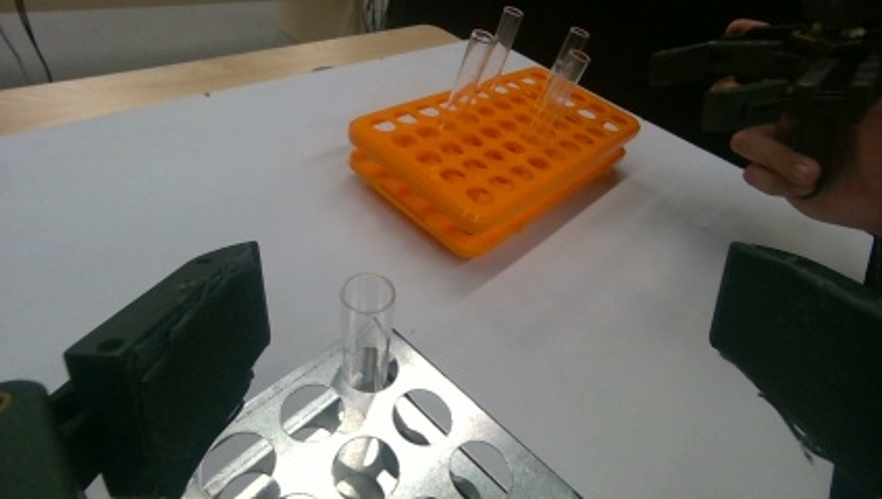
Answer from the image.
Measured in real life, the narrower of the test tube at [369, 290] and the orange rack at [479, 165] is the test tube.
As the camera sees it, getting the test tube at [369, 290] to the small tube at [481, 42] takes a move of 1.8 in to the right, 5.5 in up and 6.2 in forward.
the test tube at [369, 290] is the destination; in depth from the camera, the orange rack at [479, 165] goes closer
